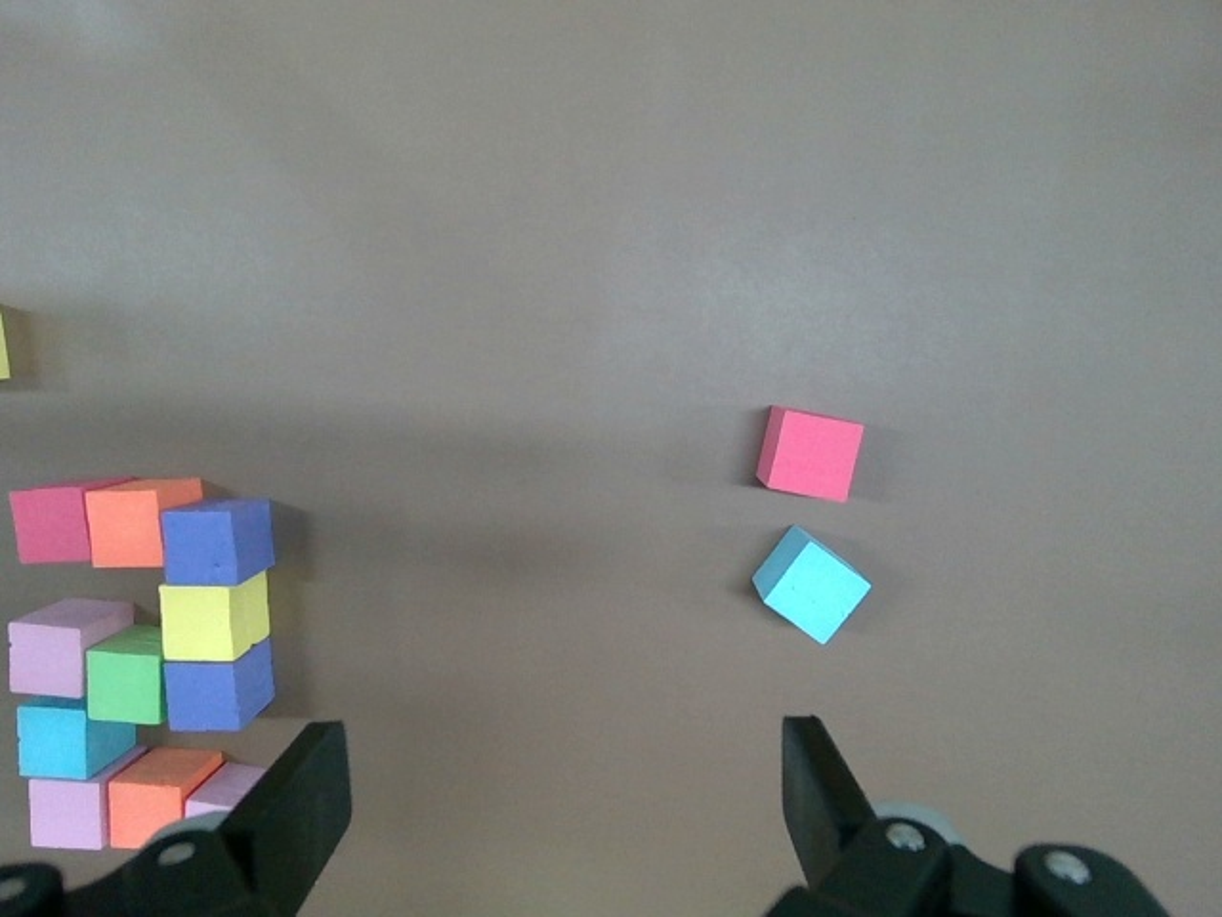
> Which way, left or right, would the pink block @ (x=808, y=457) travel in the picture if someone kicked it straight at the orange block @ (x=149, y=791)?
left
> To check whether a tray fits between them, you run a ruler from the pink block @ (x=808, y=457) toward the purple block @ (x=69, y=812). Which way in the picture does it point, right or left?
left
